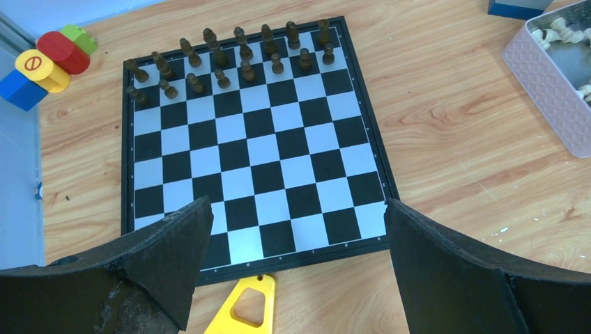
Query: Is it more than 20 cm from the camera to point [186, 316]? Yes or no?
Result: no
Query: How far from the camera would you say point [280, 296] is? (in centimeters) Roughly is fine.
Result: 33 cm, roughly.
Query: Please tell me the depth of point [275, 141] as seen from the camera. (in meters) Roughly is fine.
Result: I'd estimate 0.36 m.
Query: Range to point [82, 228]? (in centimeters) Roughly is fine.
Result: Looks like 37 cm.
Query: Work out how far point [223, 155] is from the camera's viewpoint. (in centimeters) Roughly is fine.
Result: Close to 36 cm.
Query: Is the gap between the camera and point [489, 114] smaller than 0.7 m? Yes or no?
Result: yes
